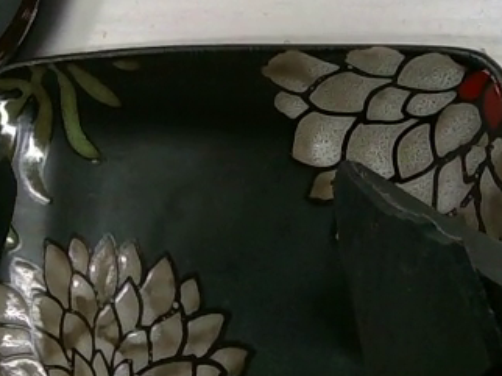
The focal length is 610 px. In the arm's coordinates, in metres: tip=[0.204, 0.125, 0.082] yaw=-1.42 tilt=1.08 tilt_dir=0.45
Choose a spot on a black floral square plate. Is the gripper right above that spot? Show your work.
Black floral square plate: pixel (214, 237)
Going straight down, the gripper lands at: (265, 175)
Gap right in the picture ≈ -0.020 m
Gap up in the picture ≈ -0.021 m
Picture right, in the arm's axes = (cos(yaw), sin(yaw)) = (cos(-1.42), sin(-1.42)) = (0.150, -0.989)
Picture up, in the arm's axes = (-sin(yaw), cos(yaw)) = (0.989, 0.150)
Move = gap right × picture right + gap up × picture up = -0.020 × (0.150, -0.989) + (-0.021) × (0.989, 0.150) = (-0.024, 0.017) m
Target = tip + move = (0.204, 0.125) + (-0.024, 0.017) = (0.180, 0.142) m
Length of the move = √((-0.024)² + 0.017²) = 0.029 m
Lined up (within 0.02 m)? 0.029 ≥ 0.02, so no
